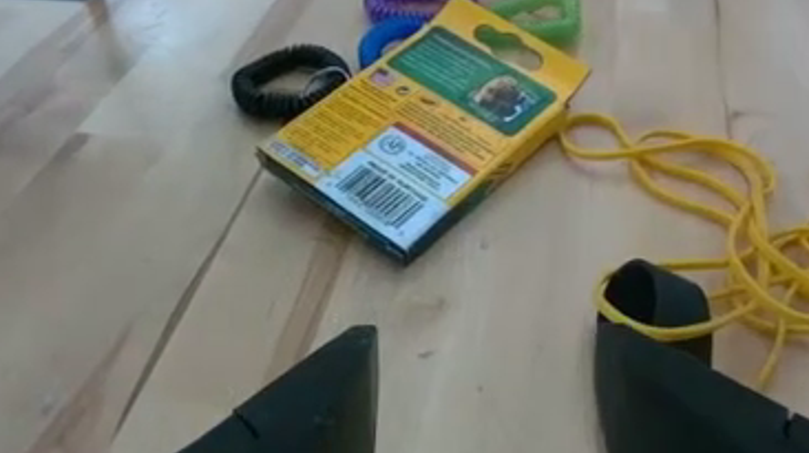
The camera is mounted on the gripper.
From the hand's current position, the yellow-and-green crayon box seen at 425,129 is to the left.
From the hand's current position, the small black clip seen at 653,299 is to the right.
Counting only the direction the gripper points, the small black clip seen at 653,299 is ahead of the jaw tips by 7.9cm.
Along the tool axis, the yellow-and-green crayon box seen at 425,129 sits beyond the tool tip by 16.4cm.
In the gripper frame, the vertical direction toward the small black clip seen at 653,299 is down.
